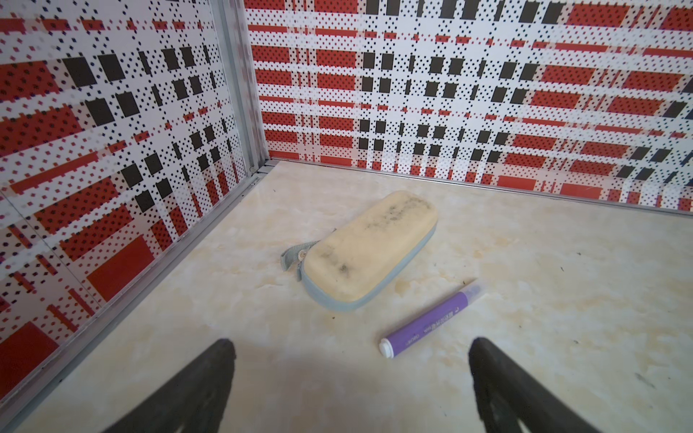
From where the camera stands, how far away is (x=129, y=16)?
0.857 feet

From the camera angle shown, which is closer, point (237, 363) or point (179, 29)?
point (237, 363)

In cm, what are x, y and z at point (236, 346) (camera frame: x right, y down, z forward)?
(-9.5, 10.4, 20.4)

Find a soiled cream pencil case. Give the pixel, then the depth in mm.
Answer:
(369, 246), 239 mm

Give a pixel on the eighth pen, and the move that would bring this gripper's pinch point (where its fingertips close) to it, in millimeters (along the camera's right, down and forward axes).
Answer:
(432, 322), offset (74, 41, 125)

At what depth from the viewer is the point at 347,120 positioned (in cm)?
46.8

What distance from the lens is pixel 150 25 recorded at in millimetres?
283

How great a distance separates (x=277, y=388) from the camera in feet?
0.595

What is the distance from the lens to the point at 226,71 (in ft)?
1.344

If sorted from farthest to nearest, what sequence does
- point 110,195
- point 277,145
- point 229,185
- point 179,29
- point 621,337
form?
point 277,145 → point 229,185 → point 179,29 → point 110,195 → point 621,337

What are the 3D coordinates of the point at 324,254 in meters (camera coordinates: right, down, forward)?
(-0.024, 0.035, 0.225)

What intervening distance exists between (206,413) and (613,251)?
450 mm

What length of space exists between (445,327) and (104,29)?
428 mm

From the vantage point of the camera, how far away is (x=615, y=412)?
0.584ft

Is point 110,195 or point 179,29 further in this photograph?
point 179,29

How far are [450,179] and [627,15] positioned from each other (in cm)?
30.0

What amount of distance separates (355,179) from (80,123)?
13.22 inches

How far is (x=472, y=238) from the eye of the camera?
32.1cm

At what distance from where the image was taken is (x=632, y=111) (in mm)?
384
